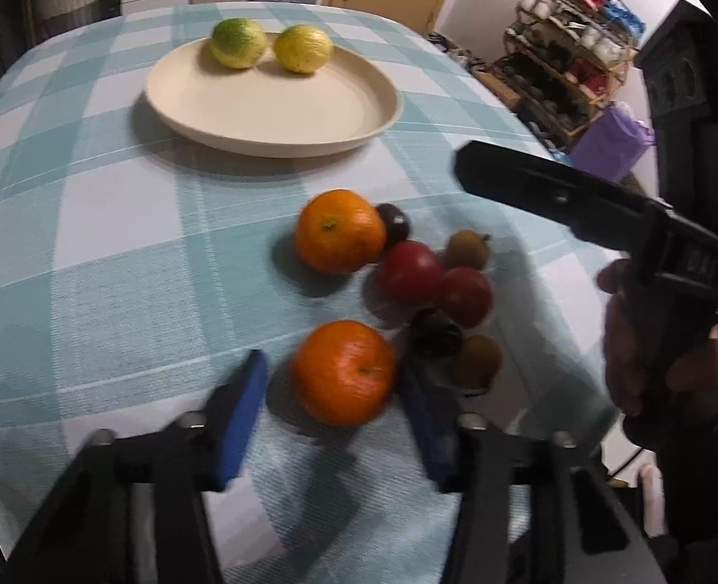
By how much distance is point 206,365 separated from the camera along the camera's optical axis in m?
0.134

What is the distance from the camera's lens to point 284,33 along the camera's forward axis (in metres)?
0.230

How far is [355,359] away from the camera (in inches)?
4.82

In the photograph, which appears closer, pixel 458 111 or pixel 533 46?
pixel 458 111

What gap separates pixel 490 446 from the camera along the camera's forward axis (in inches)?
2.70

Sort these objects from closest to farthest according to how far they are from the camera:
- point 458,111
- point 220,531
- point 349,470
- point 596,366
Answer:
1. point 220,531
2. point 349,470
3. point 596,366
4. point 458,111

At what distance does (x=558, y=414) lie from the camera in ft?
0.619

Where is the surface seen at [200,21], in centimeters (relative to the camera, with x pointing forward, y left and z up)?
(30.5, 22.7, 40.1)

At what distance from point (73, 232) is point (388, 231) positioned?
0.193 m

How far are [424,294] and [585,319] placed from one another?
194 mm

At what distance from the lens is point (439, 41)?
204.7 centimetres

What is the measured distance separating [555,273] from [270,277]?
243 millimetres

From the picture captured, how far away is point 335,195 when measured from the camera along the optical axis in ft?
0.506

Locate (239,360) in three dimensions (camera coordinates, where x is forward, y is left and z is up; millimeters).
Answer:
(141, 56, -32)

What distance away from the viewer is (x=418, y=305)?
186 millimetres

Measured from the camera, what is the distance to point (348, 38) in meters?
0.374

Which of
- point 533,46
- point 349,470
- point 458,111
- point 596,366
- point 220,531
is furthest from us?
point 533,46

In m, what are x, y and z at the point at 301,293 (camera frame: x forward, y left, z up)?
(0.167, 0.030, -0.001)

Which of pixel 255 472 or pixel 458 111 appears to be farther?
pixel 458 111

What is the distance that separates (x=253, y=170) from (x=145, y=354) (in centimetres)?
13.5

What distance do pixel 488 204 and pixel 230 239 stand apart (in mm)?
218

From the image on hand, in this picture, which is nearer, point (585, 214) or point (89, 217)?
point (585, 214)

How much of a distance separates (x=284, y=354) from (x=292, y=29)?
0.962 ft
